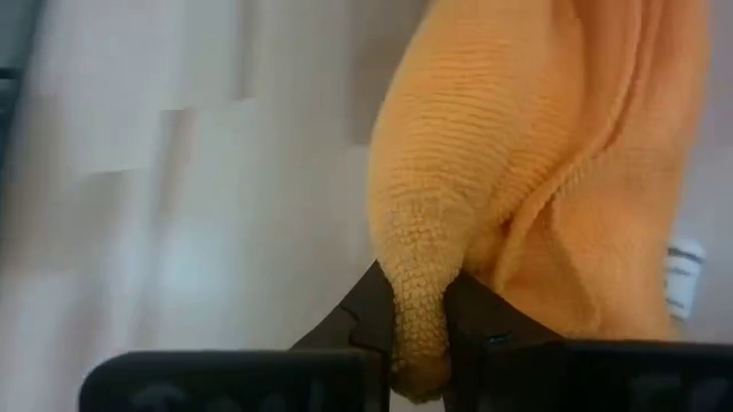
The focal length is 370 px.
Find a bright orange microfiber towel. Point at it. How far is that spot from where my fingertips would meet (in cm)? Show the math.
Where the fingertips would meet: pixel (404, 270), depth ≈ 10.9 cm
Bright orange microfiber towel: pixel (535, 129), depth ≈ 9.4 cm
Forward = object depth - fingertip depth = 9.4 - 10.9 = -1.5 cm
Right of the fingertips ≈ 3.2 cm
Down from the fingertips ≈ -3.8 cm
Total distance = sqrt(forward^2 + right^2 + down^2) = sqrt((-1.5)^2 + 3.2^2 + (-3.8)^2) = 5.2 cm
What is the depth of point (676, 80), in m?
0.094
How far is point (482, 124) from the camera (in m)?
0.088
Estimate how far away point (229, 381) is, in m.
0.035
